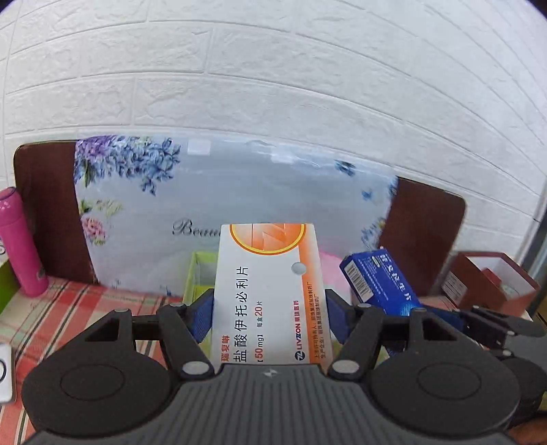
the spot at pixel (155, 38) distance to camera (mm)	236
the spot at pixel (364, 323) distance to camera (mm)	87
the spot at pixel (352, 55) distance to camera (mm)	278
